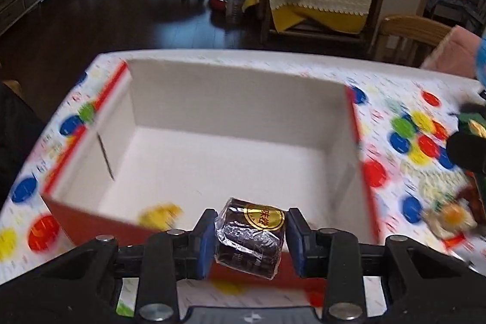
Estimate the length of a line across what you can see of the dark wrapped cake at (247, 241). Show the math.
Real span ≈ 3.1 cm
Edges: (241, 272), (256, 204)
Span in the image = √((256 − 241)² + (272 − 204)²) = 70 px
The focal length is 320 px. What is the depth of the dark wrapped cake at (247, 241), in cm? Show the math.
Depth = focal length × real span ÷ span in the image = 320 × 3.1 ÷ 70 = 14.2 cm
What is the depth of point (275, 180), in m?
0.39
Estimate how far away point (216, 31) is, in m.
2.26
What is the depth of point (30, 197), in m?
0.33
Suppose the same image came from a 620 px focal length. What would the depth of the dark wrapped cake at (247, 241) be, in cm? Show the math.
Depth = focal length × real span ÷ span in the image = 620 × 3.1 ÷ 70 = 27.5 cm
